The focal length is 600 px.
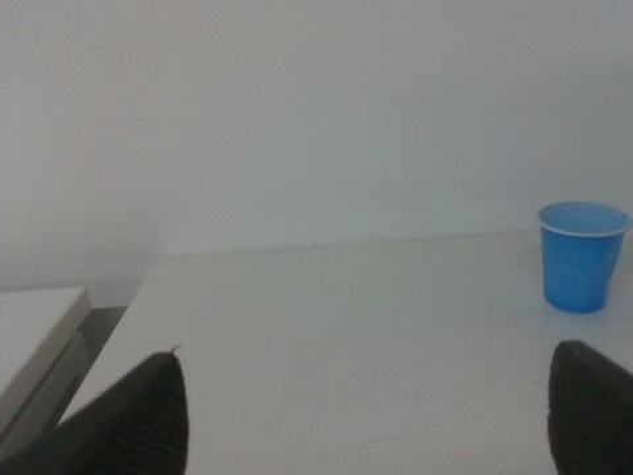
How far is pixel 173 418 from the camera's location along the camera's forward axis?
0.365 ft

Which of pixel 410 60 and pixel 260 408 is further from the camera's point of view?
pixel 410 60

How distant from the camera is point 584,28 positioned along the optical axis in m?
0.555

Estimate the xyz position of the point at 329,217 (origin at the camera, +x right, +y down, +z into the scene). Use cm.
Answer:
(1.4, -2.2, 64.1)

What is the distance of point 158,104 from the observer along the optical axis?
1.953 feet

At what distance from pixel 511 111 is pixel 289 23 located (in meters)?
0.233

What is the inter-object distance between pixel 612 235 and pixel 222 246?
0.395m

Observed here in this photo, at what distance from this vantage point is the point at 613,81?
57.7cm

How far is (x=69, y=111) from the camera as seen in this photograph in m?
0.601

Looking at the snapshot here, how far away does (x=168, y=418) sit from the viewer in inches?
4.28

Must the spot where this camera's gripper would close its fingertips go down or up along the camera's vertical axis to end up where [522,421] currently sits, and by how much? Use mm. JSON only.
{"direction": "down", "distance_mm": 88}

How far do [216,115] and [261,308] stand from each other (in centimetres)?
19.8

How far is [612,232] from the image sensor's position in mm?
433

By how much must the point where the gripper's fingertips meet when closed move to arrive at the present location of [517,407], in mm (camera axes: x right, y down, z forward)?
(121, 83, 269)

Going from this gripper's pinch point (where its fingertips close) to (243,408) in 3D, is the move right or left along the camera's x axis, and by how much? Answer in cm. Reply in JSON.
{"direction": "left", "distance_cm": 6.2}

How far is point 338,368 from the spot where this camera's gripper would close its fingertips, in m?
0.335

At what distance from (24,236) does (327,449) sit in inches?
17.70

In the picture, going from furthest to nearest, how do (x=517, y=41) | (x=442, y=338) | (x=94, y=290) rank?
(x=94, y=290) → (x=517, y=41) → (x=442, y=338)

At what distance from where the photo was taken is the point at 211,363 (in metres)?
0.472

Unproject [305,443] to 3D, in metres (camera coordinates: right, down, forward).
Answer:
(-0.007, 0.131, 0.379)

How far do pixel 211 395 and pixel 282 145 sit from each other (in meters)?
0.272

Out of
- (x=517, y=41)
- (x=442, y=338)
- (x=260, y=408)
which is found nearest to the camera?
(x=260, y=408)

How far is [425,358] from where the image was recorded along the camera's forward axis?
44.6cm

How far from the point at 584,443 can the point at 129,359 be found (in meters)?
0.444

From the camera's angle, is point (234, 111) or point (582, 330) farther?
point (234, 111)

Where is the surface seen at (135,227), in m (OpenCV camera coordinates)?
(-0.193, -0.011, 0.653)

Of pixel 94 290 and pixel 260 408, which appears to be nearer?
pixel 260 408
